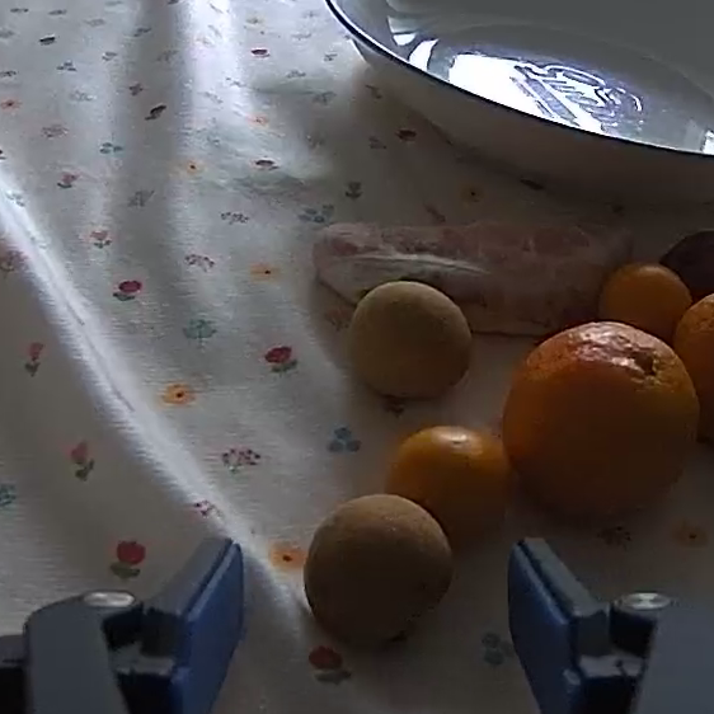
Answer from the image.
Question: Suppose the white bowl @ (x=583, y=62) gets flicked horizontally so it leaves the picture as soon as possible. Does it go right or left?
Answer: right

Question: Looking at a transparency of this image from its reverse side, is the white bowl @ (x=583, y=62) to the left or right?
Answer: left

